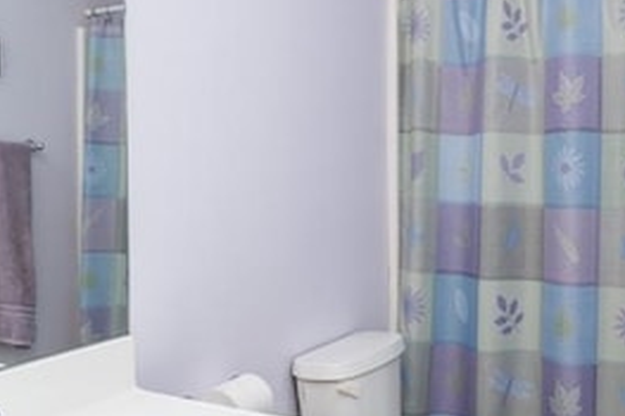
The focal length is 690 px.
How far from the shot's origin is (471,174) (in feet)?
7.16

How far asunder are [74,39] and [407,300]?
1.38 metres

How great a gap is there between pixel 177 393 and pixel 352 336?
70cm

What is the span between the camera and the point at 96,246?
1347 mm

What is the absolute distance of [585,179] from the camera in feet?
6.54

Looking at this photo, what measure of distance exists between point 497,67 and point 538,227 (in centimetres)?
52

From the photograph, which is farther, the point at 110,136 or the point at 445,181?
the point at 445,181

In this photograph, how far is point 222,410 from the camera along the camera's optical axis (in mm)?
1224

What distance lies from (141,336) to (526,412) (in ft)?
4.24

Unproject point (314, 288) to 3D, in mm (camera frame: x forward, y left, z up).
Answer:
(1930, -14, -225)

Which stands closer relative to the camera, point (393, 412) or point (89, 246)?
point (89, 246)

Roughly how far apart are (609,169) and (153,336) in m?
1.37

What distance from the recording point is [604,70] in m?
1.96

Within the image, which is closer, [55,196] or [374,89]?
[55,196]

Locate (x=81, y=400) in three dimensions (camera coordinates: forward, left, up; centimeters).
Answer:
(126, 40, -34)

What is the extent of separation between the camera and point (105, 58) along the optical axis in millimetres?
1335

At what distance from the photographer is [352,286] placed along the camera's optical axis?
2.12 metres

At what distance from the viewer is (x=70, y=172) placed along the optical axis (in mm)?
1318

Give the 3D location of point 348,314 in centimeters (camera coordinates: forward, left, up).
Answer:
(209, -12, -32)

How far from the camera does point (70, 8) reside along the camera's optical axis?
1.29 m

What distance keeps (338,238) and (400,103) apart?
1.84 feet

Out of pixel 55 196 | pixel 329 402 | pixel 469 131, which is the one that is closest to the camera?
pixel 55 196

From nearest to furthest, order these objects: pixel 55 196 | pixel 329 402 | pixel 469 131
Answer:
pixel 55 196, pixel 329 402, pixel 469 131
